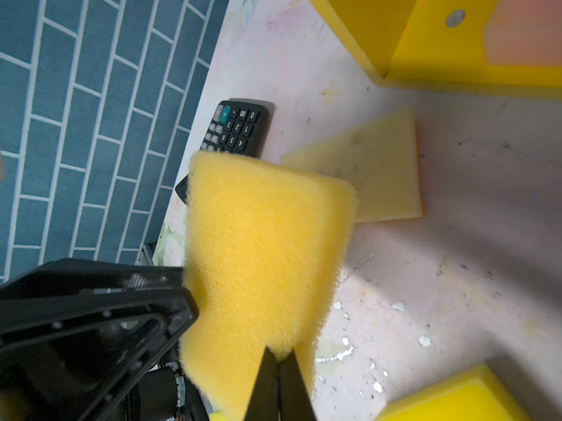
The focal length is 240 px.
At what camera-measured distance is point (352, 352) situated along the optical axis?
0.183 m

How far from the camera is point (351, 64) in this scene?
21.8cm

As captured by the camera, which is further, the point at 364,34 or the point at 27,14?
the point at 27,14

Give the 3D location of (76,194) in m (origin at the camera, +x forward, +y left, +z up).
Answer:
(0.426, 0.373, 0.027)

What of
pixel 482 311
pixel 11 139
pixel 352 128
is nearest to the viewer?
pixel 482 311

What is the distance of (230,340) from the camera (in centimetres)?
9.5

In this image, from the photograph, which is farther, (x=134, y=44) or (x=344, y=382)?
(x=134, y=44)

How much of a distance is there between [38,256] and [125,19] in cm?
41.8

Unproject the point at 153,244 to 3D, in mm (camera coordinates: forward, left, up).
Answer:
(542, 296, -77)

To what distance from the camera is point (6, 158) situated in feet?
1.164

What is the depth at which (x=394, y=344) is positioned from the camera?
0.539 feet

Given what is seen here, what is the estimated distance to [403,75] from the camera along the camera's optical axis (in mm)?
173

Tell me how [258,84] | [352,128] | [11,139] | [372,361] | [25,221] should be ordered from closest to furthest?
1. [372,361]
2. [352,128]
3. [258,84]
4. [11,139]
5. [25,221]

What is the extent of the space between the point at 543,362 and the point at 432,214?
0.282 ft

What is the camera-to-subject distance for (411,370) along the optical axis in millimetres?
155

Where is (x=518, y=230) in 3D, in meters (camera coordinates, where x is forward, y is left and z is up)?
(0.131, -0.128, -0.010)

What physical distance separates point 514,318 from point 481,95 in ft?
0.400

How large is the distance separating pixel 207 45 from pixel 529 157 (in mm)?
507

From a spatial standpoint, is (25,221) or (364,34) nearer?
(364,34)

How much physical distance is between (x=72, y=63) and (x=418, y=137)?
0.482 meters

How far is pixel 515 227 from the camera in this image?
5.20 inches

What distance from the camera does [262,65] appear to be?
31.2 centimetres

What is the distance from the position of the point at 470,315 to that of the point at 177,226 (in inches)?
16.63
